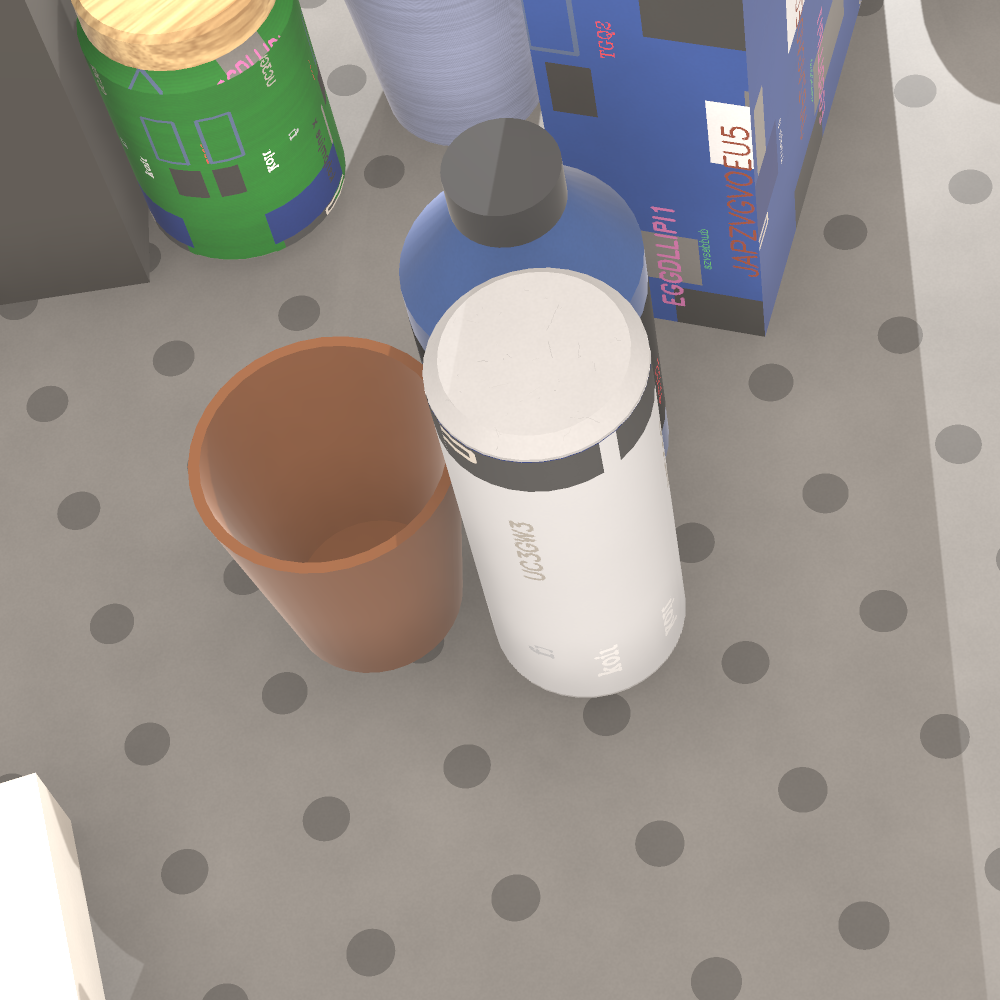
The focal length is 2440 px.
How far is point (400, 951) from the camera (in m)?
0.63
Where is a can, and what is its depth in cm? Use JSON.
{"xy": [560, 476], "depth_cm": 55.8}
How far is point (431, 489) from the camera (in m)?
0.67
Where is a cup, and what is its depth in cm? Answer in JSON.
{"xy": [335, 491], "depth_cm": 68.3}
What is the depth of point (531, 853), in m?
0.64
